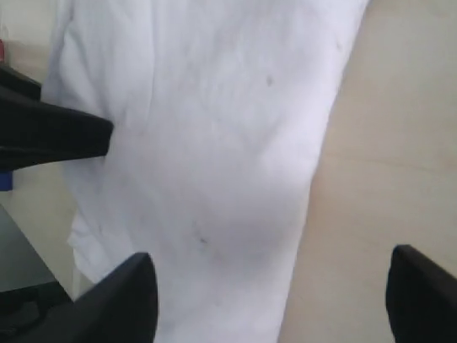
the cloth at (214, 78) forward separation from the jaw tips along the approach axis: 99 mm
the cloth left or right of hand: left
